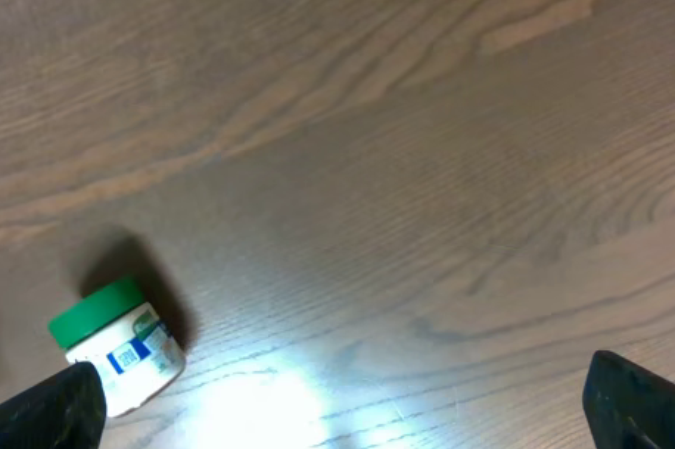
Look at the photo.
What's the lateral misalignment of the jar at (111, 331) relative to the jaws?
Left: 15.3 centimetres.
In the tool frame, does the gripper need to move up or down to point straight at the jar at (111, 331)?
Down.
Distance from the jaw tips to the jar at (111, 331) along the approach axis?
Approximately 19.1 centimetres.
